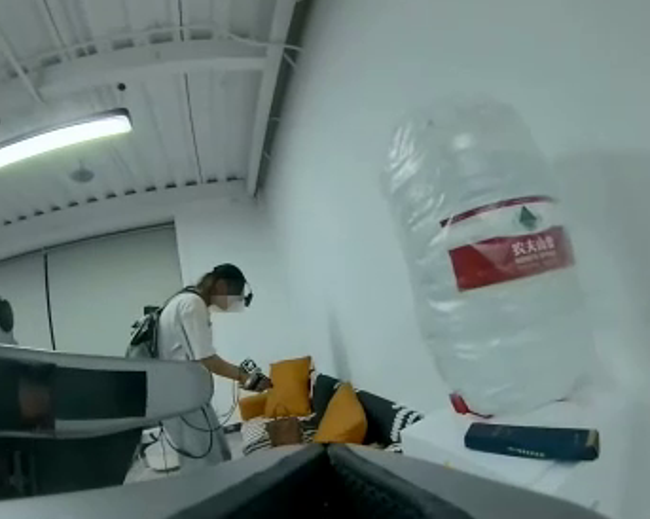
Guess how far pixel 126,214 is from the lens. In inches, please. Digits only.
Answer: 114.6
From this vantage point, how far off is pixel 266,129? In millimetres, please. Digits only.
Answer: 2324
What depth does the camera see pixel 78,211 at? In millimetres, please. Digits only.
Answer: 2755
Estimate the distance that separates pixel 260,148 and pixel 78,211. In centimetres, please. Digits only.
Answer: 227.7
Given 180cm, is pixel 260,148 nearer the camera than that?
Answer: nope
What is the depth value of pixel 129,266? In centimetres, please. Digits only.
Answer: 292.7
